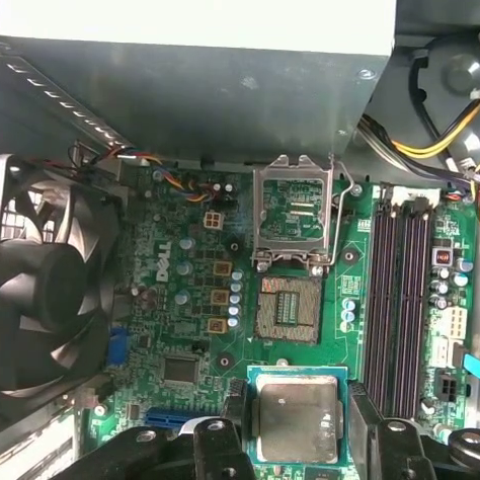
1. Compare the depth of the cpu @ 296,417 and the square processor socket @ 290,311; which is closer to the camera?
the cpu
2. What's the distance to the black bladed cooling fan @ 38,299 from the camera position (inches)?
6.0 inches
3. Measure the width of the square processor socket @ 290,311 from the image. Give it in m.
0.040 metres
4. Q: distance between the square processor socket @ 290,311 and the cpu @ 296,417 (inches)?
4.4 inches
